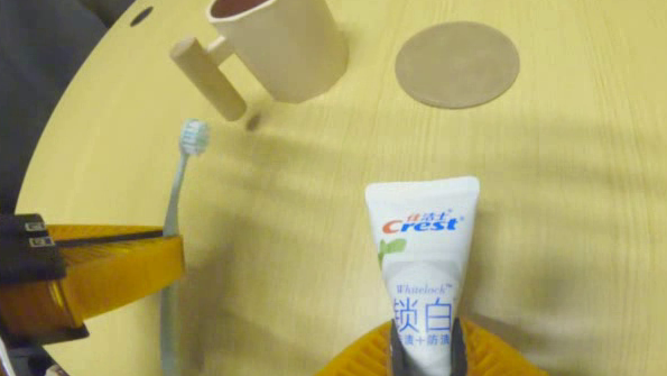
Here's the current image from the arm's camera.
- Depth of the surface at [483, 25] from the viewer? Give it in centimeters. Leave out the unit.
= 21.2
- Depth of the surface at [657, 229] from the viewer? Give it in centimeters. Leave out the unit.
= 12.9
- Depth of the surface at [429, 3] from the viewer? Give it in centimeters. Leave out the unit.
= 24.0
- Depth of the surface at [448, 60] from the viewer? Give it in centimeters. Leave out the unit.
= 21.2
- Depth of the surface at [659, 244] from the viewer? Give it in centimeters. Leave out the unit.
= 12.6
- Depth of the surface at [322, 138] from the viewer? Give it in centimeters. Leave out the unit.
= 23.5
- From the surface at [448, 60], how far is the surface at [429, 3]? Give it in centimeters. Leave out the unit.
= 7.5
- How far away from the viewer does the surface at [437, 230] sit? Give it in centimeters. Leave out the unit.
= 13.3
